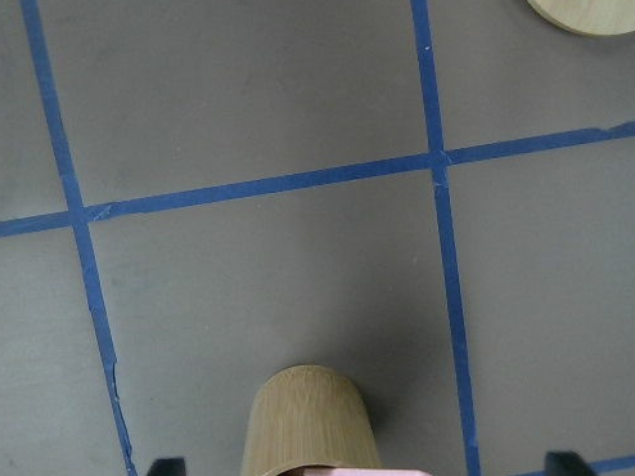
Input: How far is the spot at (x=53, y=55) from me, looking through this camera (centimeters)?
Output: 37.2 cm
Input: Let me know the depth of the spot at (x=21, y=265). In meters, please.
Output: 0.392 m
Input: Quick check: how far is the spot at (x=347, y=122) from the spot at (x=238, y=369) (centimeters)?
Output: 18.1 cm
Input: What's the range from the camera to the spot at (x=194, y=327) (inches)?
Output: 15.8 in
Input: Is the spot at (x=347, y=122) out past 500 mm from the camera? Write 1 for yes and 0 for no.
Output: 0
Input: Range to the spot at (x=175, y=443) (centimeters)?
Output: 41.4 cm
